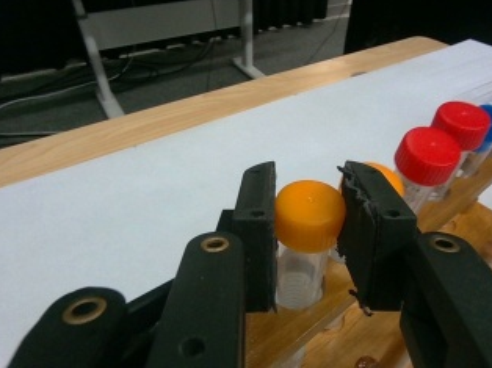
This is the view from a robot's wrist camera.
Input: Please identify which of the orange-capped tube located at x=311, y=210 and the test tube located at x=428, y=152 is nearest the camera.
Output: The orange-capped tube
